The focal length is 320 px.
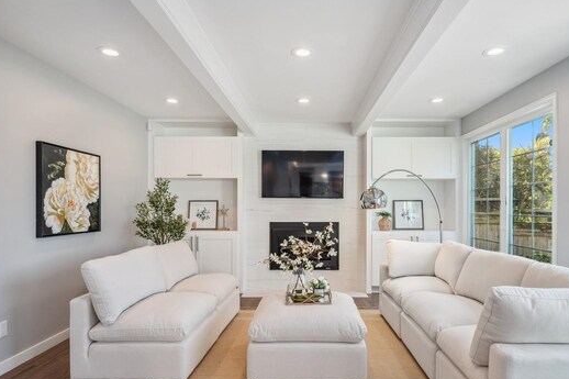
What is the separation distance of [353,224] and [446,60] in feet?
8.69

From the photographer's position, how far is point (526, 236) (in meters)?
3.33

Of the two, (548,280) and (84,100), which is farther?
(84,100)

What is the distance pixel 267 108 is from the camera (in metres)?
4.28

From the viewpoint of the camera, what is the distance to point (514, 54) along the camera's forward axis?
2.71m

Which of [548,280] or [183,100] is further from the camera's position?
[183,100]

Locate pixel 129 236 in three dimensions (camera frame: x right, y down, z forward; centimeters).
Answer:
(-202, 63, 430)

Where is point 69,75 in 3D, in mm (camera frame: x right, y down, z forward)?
(-2102, -1115, 3361)

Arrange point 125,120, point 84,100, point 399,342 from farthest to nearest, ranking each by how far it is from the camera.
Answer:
point 125,120, point 84,100, point 399,342

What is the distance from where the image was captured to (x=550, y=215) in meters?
2.95

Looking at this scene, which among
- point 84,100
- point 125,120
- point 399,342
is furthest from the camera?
point 125,120

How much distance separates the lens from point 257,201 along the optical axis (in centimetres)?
498

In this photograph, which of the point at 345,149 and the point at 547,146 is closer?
the point at 547,146

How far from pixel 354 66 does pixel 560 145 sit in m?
1.99

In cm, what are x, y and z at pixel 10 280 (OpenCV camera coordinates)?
(-216, 73, 264)

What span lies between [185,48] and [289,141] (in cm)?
278

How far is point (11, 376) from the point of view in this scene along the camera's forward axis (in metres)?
2.47

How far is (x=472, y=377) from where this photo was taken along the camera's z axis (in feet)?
5.13

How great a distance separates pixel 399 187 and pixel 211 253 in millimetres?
3038

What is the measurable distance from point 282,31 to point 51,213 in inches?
102

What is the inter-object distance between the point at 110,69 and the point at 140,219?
6.27 ft

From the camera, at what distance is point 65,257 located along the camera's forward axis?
127 inches

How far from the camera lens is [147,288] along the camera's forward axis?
9.16ft
